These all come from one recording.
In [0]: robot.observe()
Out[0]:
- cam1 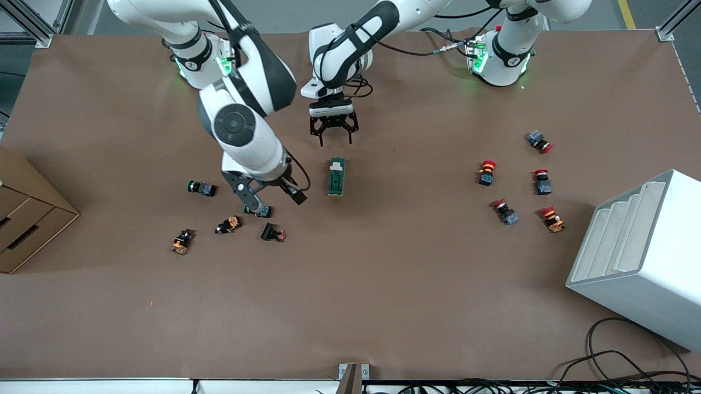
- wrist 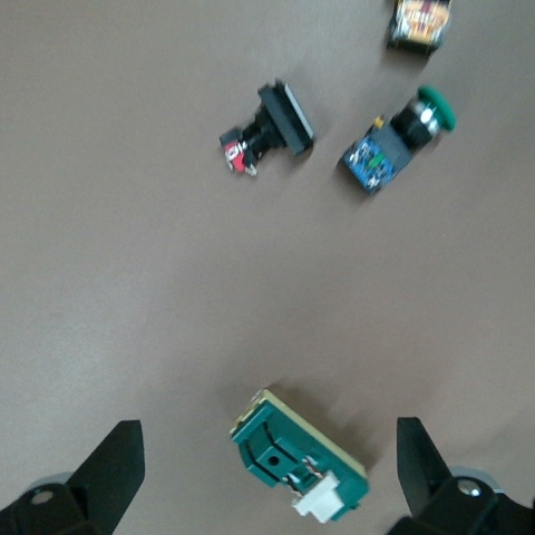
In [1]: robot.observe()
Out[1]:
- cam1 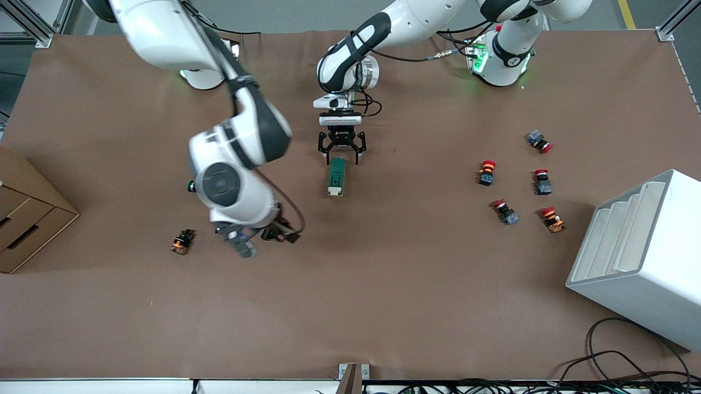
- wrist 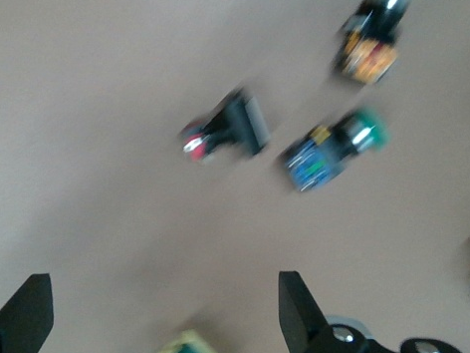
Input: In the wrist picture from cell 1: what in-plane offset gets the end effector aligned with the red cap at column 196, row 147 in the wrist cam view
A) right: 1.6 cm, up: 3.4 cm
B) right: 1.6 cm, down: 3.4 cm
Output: A
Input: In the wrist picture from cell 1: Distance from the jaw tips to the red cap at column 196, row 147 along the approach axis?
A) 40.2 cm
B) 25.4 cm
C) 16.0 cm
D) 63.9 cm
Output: C
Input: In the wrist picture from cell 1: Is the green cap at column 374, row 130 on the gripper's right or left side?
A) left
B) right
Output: B
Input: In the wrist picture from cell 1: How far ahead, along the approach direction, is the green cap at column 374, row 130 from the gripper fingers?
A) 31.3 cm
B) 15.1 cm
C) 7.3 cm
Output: B
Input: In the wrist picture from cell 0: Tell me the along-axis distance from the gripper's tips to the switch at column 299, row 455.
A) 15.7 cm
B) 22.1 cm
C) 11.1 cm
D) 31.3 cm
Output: A
